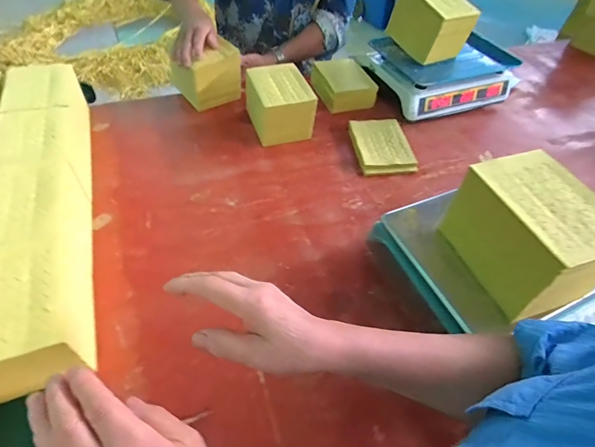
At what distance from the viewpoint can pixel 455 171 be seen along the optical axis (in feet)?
2.528

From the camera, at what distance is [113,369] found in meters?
0.480

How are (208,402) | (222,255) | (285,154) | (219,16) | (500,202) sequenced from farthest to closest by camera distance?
(219,16) → (285,154) → (222,255) → (208,402) → (500,202)

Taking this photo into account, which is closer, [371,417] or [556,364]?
[556,364]

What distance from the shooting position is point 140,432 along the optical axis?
25.1 cm

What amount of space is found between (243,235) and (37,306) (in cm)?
31.0

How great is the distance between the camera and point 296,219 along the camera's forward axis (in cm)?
65.8

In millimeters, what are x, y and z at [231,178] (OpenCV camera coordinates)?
(-134, -90, 716)

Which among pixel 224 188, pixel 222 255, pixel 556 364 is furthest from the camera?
pixel 224 188

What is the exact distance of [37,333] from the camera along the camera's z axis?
1.308 feet

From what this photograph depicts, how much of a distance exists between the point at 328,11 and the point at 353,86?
0.239 meters

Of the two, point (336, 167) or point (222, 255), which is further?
point (336, 167)

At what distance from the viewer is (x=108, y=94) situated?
7.830 feet

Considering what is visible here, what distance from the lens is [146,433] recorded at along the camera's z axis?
0.253 m

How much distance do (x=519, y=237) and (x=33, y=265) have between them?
58.3 centimetres

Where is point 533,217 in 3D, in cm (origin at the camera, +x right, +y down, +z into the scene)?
(26.9, -0.7, 40.2)

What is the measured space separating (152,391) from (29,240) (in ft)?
0.842

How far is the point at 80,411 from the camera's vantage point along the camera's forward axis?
25.5 centimetres

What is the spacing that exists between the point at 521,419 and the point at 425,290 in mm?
244

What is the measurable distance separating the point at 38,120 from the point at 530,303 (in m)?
0.805

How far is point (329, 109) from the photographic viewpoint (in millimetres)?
896

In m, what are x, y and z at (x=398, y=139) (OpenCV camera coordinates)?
(0.229, -0.191, 0.799)

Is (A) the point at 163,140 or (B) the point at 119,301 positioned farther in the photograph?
(A) the point at 163,140
